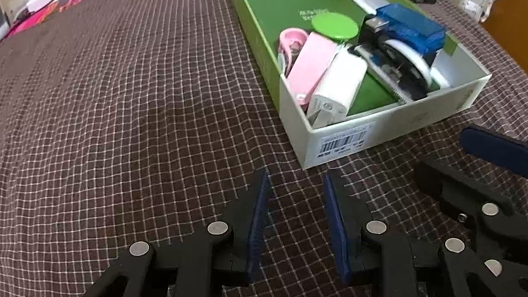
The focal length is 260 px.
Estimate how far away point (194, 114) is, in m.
0.152
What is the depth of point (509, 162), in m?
0.104
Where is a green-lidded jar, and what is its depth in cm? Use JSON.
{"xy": [335, 26], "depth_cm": 16.9}
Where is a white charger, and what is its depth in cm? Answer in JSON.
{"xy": [339, 87], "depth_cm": 12.7}
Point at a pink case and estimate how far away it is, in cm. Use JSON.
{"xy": [311, 66], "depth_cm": 13.8}
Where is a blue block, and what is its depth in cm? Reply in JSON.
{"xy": [411, 28], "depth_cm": 14.8}
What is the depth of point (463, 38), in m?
0.240
